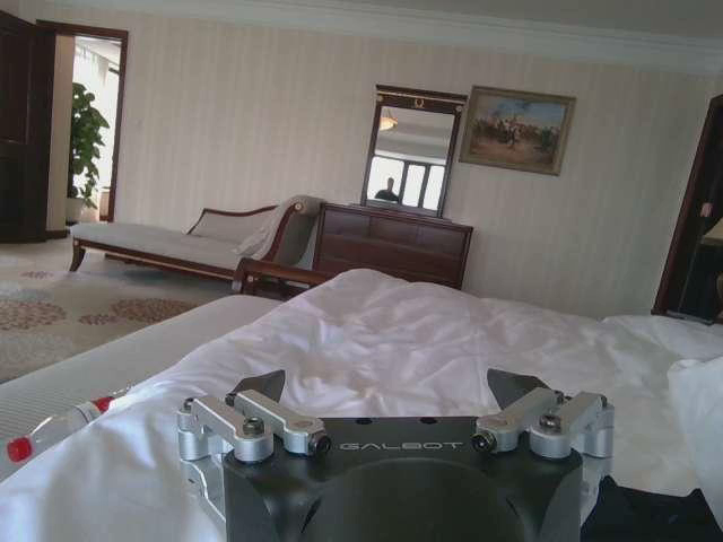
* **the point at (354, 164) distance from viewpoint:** 3.66 m
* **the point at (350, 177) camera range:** 3.68 m
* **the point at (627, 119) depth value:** 3.31 m
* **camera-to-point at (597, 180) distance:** 3.40 m
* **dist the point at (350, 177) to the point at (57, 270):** 2.36 m
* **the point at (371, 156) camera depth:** 3.59 m
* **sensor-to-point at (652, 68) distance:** 3.25 m
